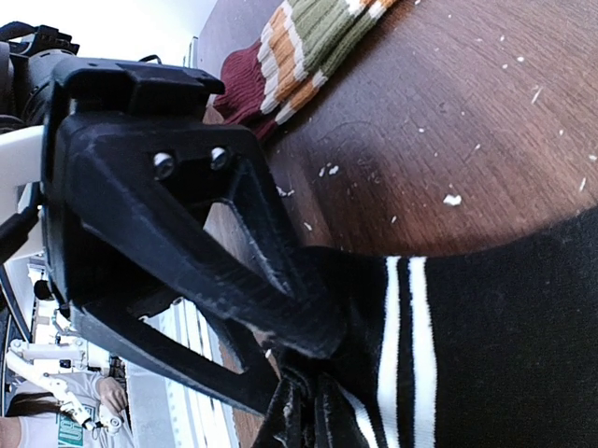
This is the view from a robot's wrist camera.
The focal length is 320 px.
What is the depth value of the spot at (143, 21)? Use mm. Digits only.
448

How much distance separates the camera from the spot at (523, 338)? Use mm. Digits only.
52

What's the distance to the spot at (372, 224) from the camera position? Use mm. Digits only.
96

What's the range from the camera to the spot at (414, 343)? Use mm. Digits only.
71

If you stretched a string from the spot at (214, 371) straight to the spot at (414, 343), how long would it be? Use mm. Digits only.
63

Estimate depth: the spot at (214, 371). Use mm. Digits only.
93

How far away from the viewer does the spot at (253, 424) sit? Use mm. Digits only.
132

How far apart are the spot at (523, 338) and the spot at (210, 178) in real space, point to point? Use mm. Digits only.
91

